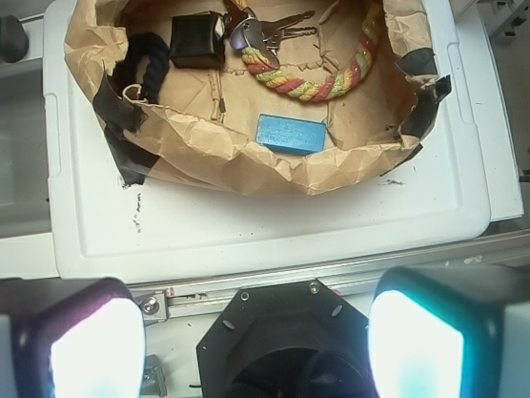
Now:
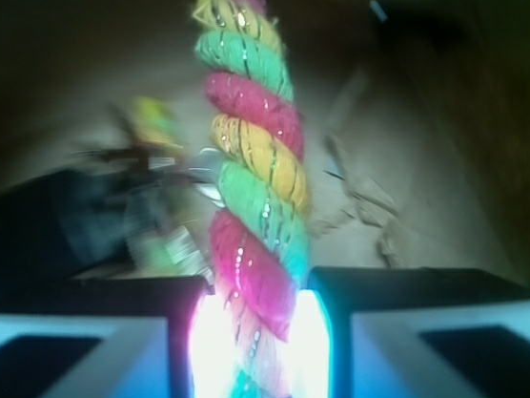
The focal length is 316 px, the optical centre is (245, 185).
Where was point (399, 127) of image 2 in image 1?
[353, 29]
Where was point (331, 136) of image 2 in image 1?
[320, 24]
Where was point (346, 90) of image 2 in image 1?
[334, 5]
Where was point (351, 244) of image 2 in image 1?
[313, 71]
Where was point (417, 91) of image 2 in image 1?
[367, 15]
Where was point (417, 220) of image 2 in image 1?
[345, 70]
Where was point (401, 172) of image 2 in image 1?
[346, 48]
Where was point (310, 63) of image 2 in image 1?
out of view
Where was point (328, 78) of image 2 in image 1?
out of view
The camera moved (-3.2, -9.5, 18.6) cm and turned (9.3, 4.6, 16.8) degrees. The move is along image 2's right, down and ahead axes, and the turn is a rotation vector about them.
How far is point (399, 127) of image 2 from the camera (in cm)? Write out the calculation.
Same point in image 1: (353, 29)
Lens distortion: small
Corrected for the turn = (353, 29) rotated by (-9.3, -4.6, -16.8) degrees = (281, 72)
Disparity in x = 281 - 399 = -118 px
Pixels from centre = 281 - 245 = 36 px
Depth = (focal length · move right - pixels from centre · move ahead) / disparity = (316 · (-3.2) - 36 · 18.6) / (-118) = (-1011.2 - 669.6) / (-118) = -1680.8 / (-118) = 14.2 cm
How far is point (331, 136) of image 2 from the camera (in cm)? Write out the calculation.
Same point in image 1: (320, 24)
Lens distortion: small
Corrected for the turn = (320, 24) rotated by (-9.3, -4.6, -16.8) degrees = (251, 75)
Disparity in x = 251 - 331 = -80 px
Pixels from centre = 251 - 245 = 6 px
Depth = (focal length · move right - pixels from centre · move ahead) / disparity = (316 · (-3.2) - 6 · 18.6) / (-80) = (-1011.2 - 111.6) / (-80) = -1122.8 / (-80) = 14.0 cm
